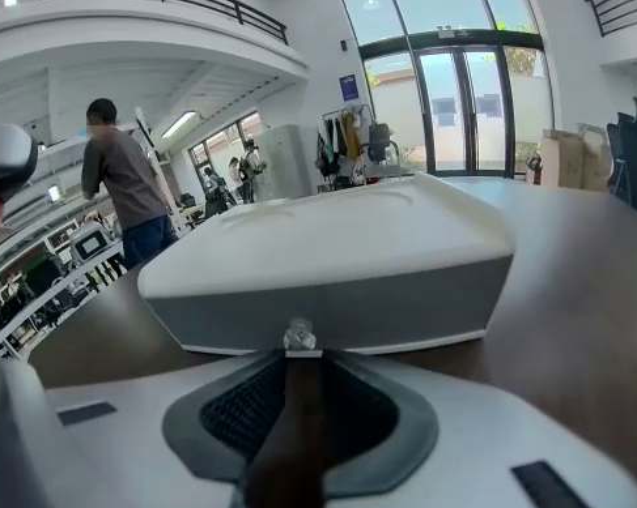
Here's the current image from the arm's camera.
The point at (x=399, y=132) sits 335.1 cm from the camera.
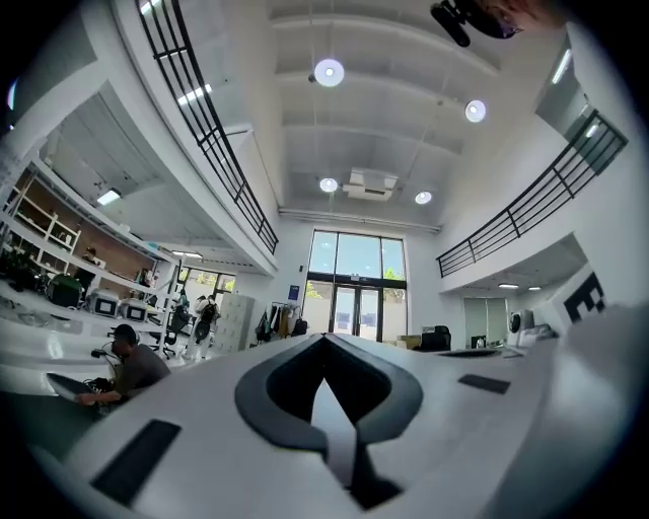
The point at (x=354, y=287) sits 507.2 cm from the camera.
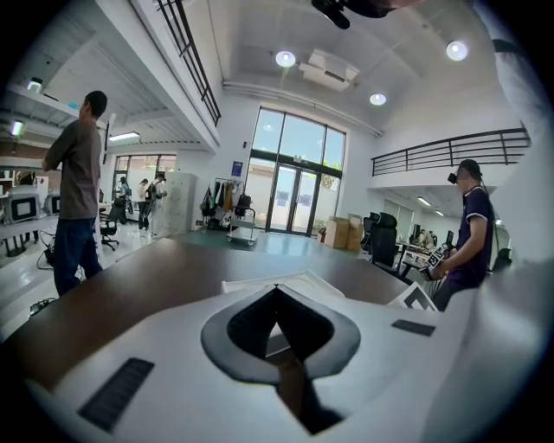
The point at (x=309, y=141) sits 432.3 cm from the camera.
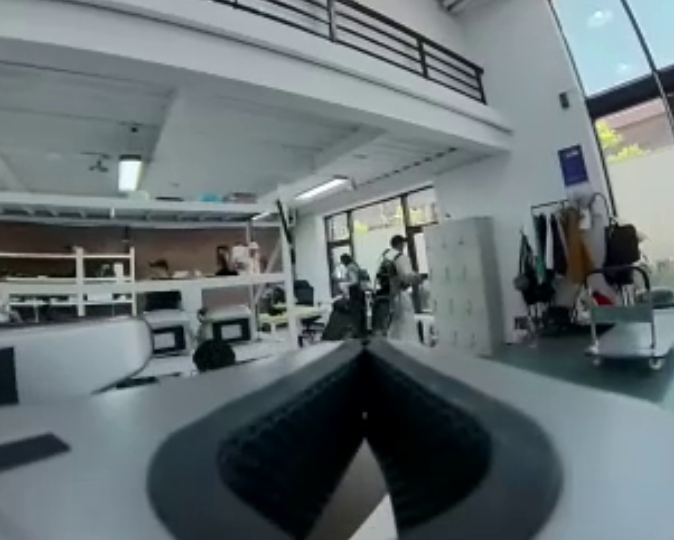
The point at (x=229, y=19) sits 171.2 cm from the camera.
